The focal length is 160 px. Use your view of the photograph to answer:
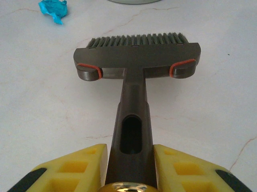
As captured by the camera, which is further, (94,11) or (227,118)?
(94,11)

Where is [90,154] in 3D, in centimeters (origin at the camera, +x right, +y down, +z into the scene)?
(-1.8, 2.9, 7.7)

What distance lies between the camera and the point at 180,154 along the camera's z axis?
0.078 metres

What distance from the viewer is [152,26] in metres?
0.271

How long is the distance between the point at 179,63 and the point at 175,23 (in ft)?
0.518

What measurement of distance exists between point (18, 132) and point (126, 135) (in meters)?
0.171

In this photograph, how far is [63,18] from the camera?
0.286 meters

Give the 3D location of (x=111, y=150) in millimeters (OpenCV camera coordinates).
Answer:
(-9, 30, 86)

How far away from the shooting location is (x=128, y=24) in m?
0.274

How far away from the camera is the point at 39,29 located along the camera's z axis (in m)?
0.275

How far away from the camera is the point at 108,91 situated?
21.7cm

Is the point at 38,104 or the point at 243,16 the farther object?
the point at 243,16

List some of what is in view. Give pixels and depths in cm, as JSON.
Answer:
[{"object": "cyan scrap", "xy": [54, 9], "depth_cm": 27.6}]

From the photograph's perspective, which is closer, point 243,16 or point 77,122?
point 77,122

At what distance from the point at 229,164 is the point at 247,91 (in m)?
0.104

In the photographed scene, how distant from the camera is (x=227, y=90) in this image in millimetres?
213

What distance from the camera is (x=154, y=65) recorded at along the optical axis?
151 millimetres

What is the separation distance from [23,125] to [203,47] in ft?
0.922
